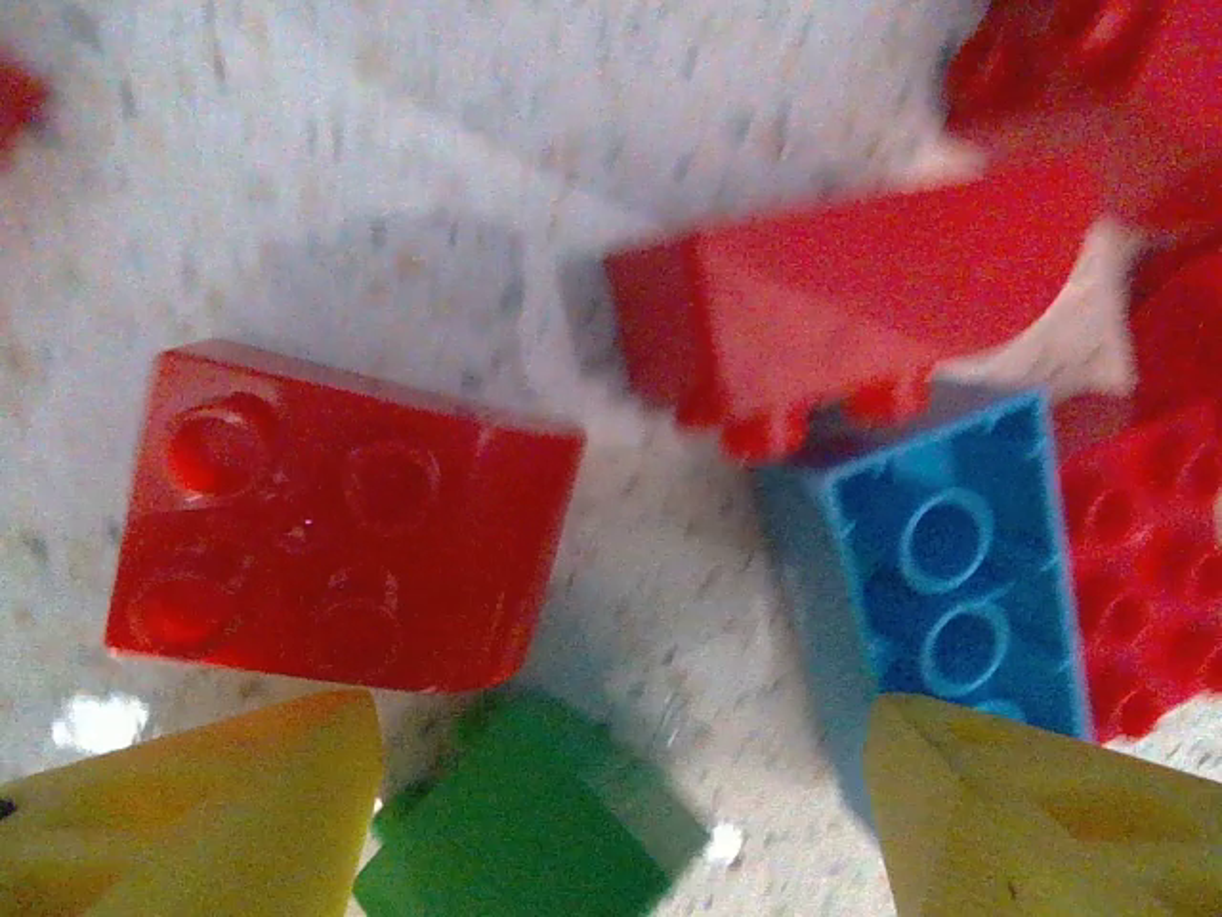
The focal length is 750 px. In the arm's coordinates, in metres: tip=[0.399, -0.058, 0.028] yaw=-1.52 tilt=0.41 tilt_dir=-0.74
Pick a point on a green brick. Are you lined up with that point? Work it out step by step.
Green brick: at (527, 820)
Spot straight below the gripper: (588, 672)
Gap right in the picture: about -0.012 m
Gap up in the picture: about -0.008 m
Picture right, in the arm's axes = (cos(yaw), sin(yaw)) = (cos(-1.52), sin(-1.52)) = (0.051, -0.999)
Picture up, in the arm's axes = (-sin(yaw), cos(yaw)) = (0.999, 0.051)
Move = gap right * picture right + gap up * picture up = -0.012 * (0.051, -0.999) + (-0.008) * (0.999, 0.051) = (-0.009, 0.012) m
Target = tip + move = (0.399, -0.058) + (-0.009, 0.012) = (0.390, -0.046) m
Distance to move = sqrt((-0.009)^2 + 0.012^2) = 0.015 m
Lined up (within 0.02 m)? 0.015 < 0.02, so yes
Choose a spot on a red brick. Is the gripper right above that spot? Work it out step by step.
Red brick: at (344, 514)
Spot straight below the gripper: (588, 672)
Gap right in the picture: about -0.030 m
Gap up in the picture: about 0.032 m
Picture right, in the arm's axes = (cos(yaw), sin(yaw)) = (cos(-1.52), sin(-1.52)) = (0.051, -0.999)
Picture up, in the arm's axes = (-sin(yaw), cos(yaw)) = (0.999, 0.051)
Move = gap right * picture right + gap up * picture up = -0.030 * (0.051, -0.999) + 0.032 * (0.999, 0.051) = (0.030, 0.032) m
Target = tip + move = (0.399, -0.058) + (0.030, 0.032) = (0.429, -0.026) m
Distance to move = sqrt(0.030^2 + 0.032^2) = 0.044 m
Lined up (within 0.02 m)? 0.044 >= 0.02, so no
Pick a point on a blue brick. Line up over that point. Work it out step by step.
Blue brick: at (946, 566)
Spot straight below the gripper: (588, 672)
Gap right in the picture: about 0.046 m
Gap up in the picture: about 0.018 m
Picture right, in the arm's axes = (cos(yaw), sin(yaw)) = (cos(-1.52), sin(-1.52)) = (0.051, -0.999)
Picture up, in the arm's axes = (-sin(yaw), cos(yaw)) = (0.999, 0.051)
Move = gap right * picture right + gap up * picture up = 0.046 * (0.051, -0.999) + 0.018 * (0.999, 0.051) = (0.020, -0.045) m
Target = tip + move = (0.399, -0.058) + (0.020, -0.045) = (0.419, -0.103) m
Distance to move = sqrt(0.020^2 + (-0.045)^2) = 0.049 m
Lined up already (within 0.02 m)? 0.049 >= 0.02, so no
